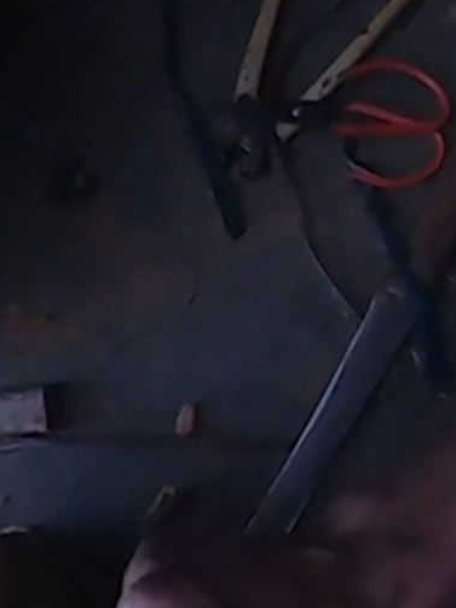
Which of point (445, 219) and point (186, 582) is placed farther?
point (445, 219)

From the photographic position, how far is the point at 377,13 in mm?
704

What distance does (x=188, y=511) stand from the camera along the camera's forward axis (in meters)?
0.64

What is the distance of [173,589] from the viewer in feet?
0.98

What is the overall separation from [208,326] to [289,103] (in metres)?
0.17

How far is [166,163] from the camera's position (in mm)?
688

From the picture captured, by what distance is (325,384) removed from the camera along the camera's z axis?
2.170 feet

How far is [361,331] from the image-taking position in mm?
655

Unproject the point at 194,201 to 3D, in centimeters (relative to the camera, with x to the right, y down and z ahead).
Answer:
(-2.4, -7.3, 68.5)

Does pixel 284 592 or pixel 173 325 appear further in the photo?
pixel 173 325

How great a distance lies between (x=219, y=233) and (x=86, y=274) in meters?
0.10

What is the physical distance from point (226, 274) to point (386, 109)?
16.4 centimetres

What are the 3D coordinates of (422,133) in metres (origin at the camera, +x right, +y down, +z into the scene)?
(0.139, -0.121, 0.681)

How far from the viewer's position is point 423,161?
26.66 inches

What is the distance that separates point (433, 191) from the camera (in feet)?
2.21

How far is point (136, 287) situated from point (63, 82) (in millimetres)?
162

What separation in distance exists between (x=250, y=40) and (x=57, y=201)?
0.591 feet

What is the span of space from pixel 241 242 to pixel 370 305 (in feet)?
0.34

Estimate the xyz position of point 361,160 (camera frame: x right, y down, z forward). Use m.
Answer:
(0.094, -0.101, 0.677)

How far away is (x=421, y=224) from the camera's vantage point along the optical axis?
26.37 inches

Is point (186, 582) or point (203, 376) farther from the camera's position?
point (203, 376)
